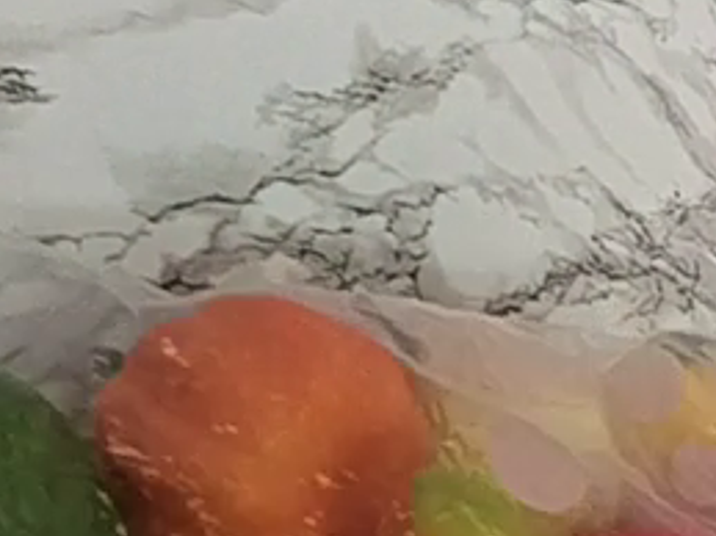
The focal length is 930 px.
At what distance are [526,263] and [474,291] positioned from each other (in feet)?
0.119

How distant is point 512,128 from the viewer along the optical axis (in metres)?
0.385

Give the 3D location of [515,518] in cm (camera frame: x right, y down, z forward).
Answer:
(3.1, 5.0, 18.0)

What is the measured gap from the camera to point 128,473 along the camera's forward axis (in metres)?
0.176

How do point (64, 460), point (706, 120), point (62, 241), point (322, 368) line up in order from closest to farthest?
point (64, 460) → point (322, 368) → point (62, 241) → point (706, 120)

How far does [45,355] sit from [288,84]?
131mm

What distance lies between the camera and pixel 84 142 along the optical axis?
10.09 inches

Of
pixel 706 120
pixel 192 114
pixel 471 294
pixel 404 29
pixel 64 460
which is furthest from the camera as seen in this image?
pixel 706 120

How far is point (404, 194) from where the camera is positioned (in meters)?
0.330

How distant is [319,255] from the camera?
29.6cm

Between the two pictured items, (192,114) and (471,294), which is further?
(471,294)

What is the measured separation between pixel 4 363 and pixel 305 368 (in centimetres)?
8.4

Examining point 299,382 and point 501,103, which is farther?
point 501,103

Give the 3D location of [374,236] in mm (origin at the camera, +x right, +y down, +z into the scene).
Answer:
(6, -11, 314)

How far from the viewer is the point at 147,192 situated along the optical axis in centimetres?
26.4

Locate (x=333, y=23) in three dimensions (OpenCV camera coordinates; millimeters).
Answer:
(-10, -90, 336)

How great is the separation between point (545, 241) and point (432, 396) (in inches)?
7.40

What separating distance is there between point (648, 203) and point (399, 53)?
15.6 cm

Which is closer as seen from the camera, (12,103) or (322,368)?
(322,368)

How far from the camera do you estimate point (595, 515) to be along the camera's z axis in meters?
0.190

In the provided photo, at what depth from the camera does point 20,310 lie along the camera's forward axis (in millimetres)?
228

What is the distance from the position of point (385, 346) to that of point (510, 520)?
0.049m

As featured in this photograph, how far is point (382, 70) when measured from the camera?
13.59 inches
